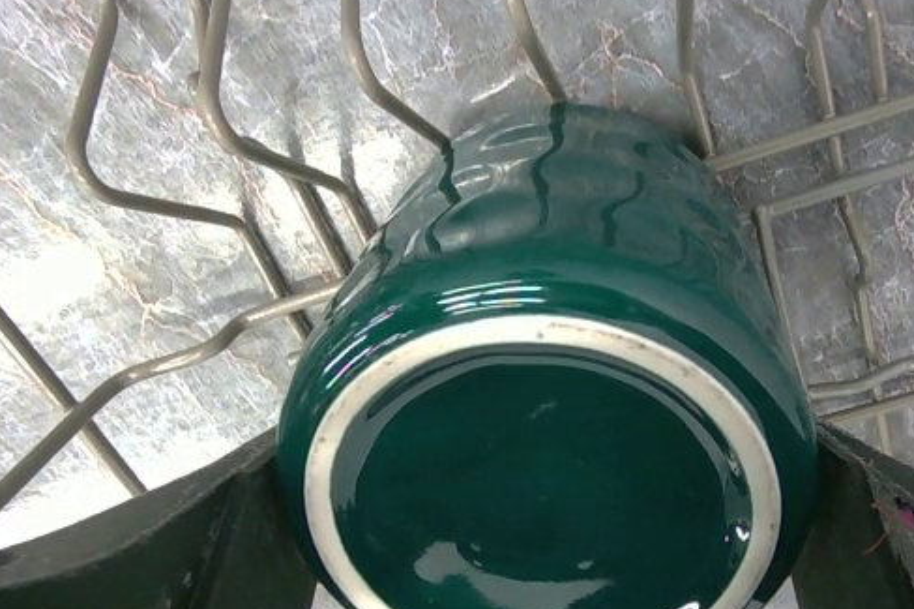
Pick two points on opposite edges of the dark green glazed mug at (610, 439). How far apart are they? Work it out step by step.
True span ≈ 8.2 cm
Opposite edges: (356, 270), (793, 561)
Apparent span = sqrt((793 - 356)^2 + (561 - 270)^2) = 525 px
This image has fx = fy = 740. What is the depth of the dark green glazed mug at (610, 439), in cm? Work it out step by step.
Depth = focal length * true span / apparent span = 740 * 8.2 / 525 = 11.6 cm
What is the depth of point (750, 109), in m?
0.173
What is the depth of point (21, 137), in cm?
17.5
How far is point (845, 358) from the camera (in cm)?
20.6
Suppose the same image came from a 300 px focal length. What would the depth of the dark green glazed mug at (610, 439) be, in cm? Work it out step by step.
Depth = focal length * true span / apparent span = 300 * 8.2 / 525 = 4.7 cm
